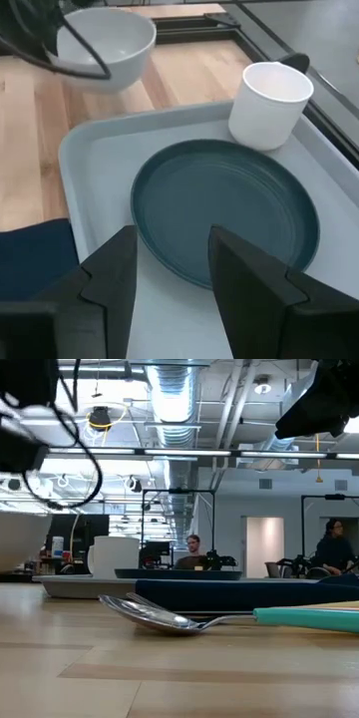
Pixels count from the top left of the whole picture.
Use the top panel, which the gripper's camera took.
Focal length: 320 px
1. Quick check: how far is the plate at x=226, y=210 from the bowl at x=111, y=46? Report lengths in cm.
Around 29cm.
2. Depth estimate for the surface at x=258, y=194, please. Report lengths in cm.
Around 40cm.
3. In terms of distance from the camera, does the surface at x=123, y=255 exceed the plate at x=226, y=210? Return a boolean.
False
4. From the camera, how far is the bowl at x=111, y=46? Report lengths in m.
Around 0.47m.
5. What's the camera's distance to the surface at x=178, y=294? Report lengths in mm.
Around 312mm.
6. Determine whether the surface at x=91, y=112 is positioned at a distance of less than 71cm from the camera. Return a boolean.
True
